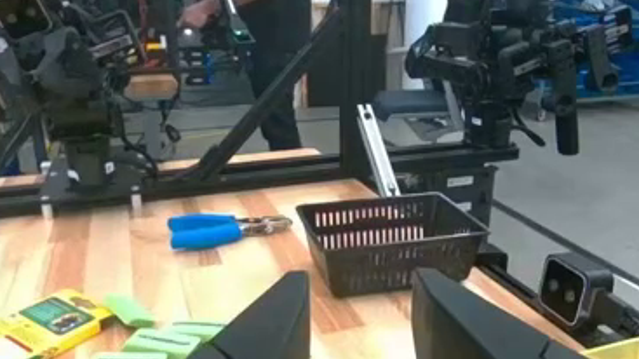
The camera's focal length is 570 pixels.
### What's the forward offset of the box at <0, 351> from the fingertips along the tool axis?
24.9 cm

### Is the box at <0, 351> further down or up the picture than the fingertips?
down

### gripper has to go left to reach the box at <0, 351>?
yes

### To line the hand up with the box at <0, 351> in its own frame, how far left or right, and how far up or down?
left by 24.2 cm / down by 19.3 cm

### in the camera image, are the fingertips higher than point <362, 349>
yes

